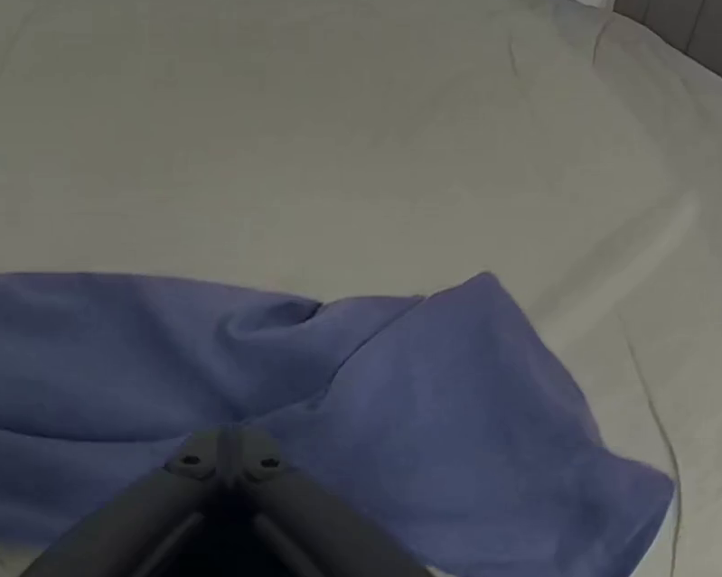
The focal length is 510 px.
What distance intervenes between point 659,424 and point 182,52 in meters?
0.60

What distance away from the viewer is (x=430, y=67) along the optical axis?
602 mm

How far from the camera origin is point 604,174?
0.51m

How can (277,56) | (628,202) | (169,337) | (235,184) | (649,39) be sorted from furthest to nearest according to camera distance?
(649,39) > (277,56) > (628,202) > (235,184) > (169,337)

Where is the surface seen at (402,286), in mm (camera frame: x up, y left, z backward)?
(1, -29, -360)

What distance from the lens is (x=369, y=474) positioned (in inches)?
8.85

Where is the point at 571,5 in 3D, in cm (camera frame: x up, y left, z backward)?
(58.7, -49.8, -97.5)

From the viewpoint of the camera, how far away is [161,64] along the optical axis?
0.50 metres

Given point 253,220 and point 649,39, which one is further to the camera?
point 649,39

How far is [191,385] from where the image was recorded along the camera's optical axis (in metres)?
0.26

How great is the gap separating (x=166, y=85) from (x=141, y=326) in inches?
12.58

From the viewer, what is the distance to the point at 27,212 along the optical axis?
327mm

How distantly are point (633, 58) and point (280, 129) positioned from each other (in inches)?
27.22

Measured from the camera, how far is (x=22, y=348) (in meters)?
0.24

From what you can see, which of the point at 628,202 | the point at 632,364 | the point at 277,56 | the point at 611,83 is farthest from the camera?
the point at 611,83

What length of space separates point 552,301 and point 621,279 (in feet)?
0.27

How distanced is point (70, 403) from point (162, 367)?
0.173 ft

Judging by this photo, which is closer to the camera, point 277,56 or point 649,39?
point 277,56

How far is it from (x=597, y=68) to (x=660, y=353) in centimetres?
52.5

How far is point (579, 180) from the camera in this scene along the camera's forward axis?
1.604ft

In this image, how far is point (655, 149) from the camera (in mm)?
563

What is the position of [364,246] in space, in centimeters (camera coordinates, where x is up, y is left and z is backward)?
(3.0, -0.3, -37.7)

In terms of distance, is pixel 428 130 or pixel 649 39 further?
pixel 649 39
